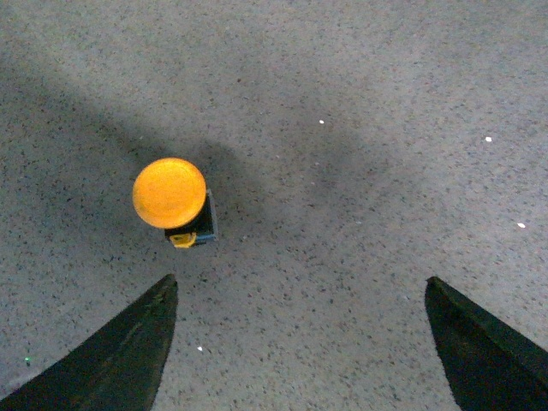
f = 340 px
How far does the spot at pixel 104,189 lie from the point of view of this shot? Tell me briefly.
23.9 centimeters.

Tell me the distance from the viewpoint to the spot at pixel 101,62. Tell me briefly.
I'd estimate 26.8 centimeters.

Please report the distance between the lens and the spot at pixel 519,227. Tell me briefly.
I'd say 23.4 centimeters.

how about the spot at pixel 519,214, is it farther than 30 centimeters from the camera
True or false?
false

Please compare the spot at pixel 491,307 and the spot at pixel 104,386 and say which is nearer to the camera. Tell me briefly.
It looks like the spot at pixel 104,386 is nearer.

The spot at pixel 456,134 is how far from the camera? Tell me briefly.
The depth is 25.5 centimeters.

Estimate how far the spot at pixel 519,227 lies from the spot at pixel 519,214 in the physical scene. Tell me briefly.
About 0.9 centimeters.

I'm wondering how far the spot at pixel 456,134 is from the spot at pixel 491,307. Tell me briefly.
Best guess: 12.6 centimeters.

